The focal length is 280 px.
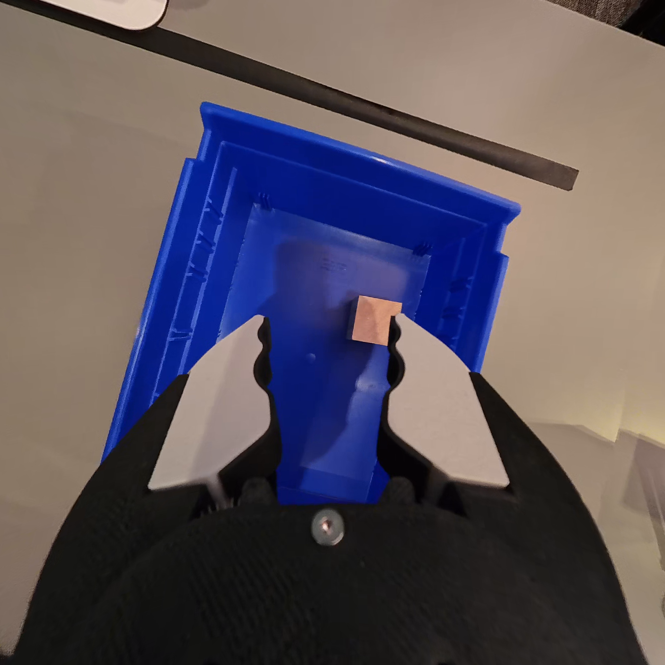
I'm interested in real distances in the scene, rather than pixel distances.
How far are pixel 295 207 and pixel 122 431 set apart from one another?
0.713 feet

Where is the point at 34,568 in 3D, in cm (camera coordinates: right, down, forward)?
(-27.8, 22.0, 26.0)

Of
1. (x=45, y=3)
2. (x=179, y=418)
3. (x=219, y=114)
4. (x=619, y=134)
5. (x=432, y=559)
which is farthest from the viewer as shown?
(x=619, y=134)

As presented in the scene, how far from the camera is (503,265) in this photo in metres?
0.184

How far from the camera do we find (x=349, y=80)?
0.904 ft

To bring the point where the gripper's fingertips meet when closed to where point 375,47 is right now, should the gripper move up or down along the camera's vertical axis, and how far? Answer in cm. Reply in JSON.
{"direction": "up", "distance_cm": 27.6}

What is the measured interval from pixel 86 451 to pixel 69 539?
28.7cm

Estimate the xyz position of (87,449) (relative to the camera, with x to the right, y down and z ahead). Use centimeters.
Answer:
(-23.0, 10.9, 26.2)

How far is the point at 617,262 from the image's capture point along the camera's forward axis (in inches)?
11.90

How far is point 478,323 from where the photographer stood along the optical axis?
0.192 metres

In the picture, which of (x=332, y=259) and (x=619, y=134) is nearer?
(x=332, y=259)

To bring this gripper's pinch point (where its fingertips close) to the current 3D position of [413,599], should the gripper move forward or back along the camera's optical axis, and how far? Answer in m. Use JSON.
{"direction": "back", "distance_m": 0.104}

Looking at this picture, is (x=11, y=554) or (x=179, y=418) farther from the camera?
(x=11, y=554)

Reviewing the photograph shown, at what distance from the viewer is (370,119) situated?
278 mm

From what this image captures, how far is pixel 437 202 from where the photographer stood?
0.200m

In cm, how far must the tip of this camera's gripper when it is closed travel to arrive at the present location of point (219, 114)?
14.3

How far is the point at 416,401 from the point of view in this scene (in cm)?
8.2

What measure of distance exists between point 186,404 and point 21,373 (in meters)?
0.300

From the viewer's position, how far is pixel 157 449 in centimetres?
6.8

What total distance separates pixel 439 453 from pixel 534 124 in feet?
1.253

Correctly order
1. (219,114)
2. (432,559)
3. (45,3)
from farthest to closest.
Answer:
(45,3) > (219,114) > (432,559)

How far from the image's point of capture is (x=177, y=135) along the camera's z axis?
0.864ft

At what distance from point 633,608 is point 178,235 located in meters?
0.641

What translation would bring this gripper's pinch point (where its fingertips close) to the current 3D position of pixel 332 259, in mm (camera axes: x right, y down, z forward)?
(1, -66, 130)

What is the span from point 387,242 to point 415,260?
3.4 cm

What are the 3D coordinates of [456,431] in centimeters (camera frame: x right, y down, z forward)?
(3.2, 2.6, 7.2)

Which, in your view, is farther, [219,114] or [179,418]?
[219,114]
